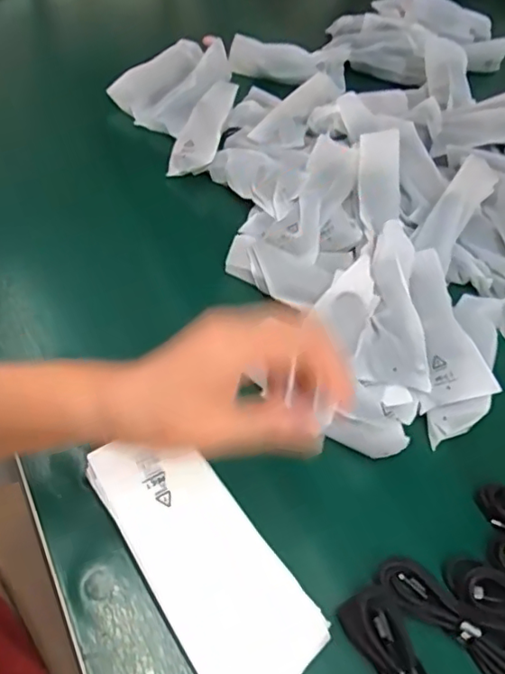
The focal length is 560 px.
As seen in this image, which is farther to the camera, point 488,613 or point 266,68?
point 266,68

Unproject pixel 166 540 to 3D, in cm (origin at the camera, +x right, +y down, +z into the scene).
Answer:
(-5.9, 13.9, 37.7)

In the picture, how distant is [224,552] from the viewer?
38.0cm

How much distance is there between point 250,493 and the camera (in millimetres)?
481

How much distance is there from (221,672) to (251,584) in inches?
2.17

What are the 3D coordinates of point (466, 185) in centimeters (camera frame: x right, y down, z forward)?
(20.2, -14.4, 55.7)

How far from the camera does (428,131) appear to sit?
639mm

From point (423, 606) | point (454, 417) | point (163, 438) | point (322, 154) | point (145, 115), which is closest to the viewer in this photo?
point (163, 438)

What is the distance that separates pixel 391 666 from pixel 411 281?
301mm

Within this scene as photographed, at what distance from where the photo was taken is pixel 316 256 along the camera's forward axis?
546 millimetres

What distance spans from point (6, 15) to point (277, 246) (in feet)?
2.100

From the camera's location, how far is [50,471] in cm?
40.9

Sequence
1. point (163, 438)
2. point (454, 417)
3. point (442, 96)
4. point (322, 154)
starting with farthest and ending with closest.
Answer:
point (442, 96)
point (322, 154)
point (454, 417)
point (163, 438)

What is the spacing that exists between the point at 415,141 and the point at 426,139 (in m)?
0.039

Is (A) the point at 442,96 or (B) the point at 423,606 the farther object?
(A) the point at 442,96

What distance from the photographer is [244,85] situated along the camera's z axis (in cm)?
71.0

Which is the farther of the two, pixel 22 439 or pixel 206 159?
pixel 206 159

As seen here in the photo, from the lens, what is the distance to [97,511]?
15.83 inches

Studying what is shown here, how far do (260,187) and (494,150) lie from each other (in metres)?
0.263

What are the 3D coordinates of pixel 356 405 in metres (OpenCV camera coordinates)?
(0.082, 0.055, 0.462)

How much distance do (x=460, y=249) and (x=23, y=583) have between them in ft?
1.603

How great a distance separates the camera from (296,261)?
1.783 ft

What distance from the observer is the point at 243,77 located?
0.721m
